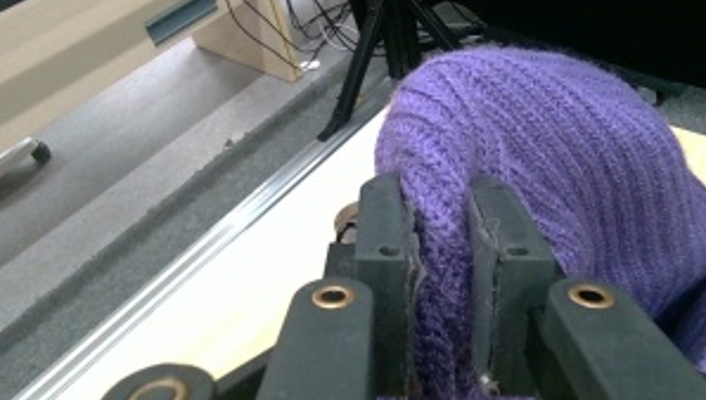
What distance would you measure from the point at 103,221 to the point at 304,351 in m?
1.517

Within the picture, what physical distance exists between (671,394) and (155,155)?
5.414 feet

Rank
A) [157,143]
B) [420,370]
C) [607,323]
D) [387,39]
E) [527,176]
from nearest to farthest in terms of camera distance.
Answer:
[607,323] < [420,370] < [527,176] < [387,39] < [157,143]

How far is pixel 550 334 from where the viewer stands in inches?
2.71

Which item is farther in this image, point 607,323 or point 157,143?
point 157,143

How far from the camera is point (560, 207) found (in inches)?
4.73

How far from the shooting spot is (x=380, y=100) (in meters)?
1.575

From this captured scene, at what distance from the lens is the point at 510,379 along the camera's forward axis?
0.271 feet

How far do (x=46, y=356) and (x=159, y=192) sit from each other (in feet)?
1.575

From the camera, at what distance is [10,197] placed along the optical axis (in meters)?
1.573

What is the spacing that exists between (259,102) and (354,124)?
333mm

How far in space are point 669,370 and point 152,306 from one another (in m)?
1.254

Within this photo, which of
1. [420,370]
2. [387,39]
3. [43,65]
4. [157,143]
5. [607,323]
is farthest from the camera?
[157,143]

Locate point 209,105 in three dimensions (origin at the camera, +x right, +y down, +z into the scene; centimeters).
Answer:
(-46.2, -30.9, 168.7)

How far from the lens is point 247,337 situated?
1.355ft

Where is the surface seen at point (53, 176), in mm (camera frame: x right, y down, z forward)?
(-907, -73, 1601)

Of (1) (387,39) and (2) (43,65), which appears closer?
(2) (43,65)

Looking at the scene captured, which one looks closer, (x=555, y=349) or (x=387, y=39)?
(x=555, y=349)

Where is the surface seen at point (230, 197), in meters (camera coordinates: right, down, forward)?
(-0.323, -0.007, 1.392)

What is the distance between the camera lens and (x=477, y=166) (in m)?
0.114

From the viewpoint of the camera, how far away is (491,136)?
0.119 meters

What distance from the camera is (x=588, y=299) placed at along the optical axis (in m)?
0.071

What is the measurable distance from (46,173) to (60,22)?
2.077ft
